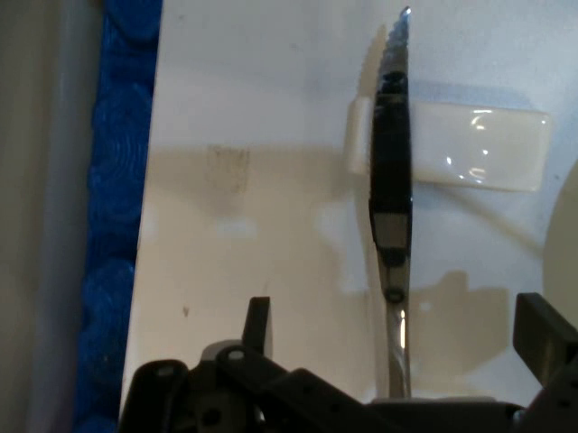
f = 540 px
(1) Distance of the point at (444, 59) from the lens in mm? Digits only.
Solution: 227
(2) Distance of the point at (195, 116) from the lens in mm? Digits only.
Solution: 245
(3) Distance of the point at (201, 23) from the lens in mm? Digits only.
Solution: 239
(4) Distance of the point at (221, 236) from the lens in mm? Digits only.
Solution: 251
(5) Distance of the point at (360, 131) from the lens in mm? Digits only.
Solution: 231
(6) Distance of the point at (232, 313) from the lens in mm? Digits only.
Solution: 255
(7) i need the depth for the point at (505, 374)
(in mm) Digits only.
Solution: 243
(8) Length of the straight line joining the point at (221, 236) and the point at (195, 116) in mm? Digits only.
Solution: 55
